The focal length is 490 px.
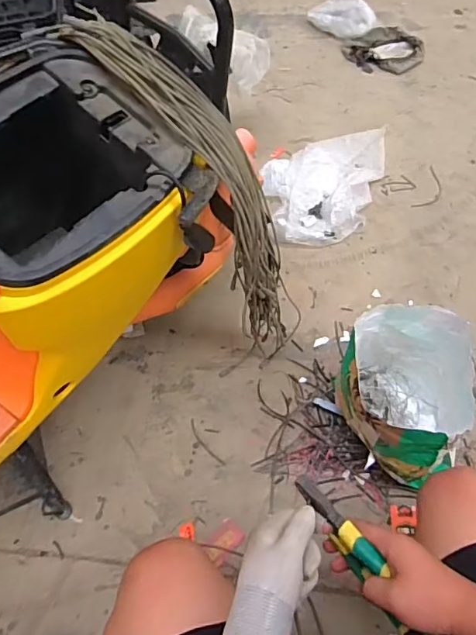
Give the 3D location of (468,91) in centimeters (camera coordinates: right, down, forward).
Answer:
(77.2, -75.6, 153.3)

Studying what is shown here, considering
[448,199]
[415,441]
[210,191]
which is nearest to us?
[210,191]

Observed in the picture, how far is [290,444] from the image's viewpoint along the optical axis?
94.8 cm

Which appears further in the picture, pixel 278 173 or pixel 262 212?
pixel 278 173

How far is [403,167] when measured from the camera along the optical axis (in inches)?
53.83

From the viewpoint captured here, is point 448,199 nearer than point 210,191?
No

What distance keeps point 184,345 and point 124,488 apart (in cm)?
31.7

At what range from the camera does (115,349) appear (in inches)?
44.02

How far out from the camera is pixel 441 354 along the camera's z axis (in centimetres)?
83.0

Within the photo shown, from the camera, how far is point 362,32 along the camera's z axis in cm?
178.8

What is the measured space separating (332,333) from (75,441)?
22.34 inches

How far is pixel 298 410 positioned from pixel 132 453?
0.333m

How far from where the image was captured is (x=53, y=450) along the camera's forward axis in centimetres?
99.1

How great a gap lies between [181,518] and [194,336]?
1.258 ft

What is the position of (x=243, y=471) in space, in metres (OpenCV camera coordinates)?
(0.014, 0.283, 0.935)

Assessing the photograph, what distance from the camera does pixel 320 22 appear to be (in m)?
1.863

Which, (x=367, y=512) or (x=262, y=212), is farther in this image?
(x=367, y=512)

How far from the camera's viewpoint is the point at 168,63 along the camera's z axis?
623 millimetres

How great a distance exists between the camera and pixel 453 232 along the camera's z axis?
1.209m

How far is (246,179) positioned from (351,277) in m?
0.571

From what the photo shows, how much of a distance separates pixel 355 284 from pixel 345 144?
51.5 centimetres

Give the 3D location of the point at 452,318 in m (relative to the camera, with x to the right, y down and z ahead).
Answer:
(0.348, 0.000, 0.764)

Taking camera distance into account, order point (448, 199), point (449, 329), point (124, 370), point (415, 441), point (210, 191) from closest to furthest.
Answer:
point (210, 191) → point (415, 441) → point (449, 329) → point (124, 370) → point (448, 199)
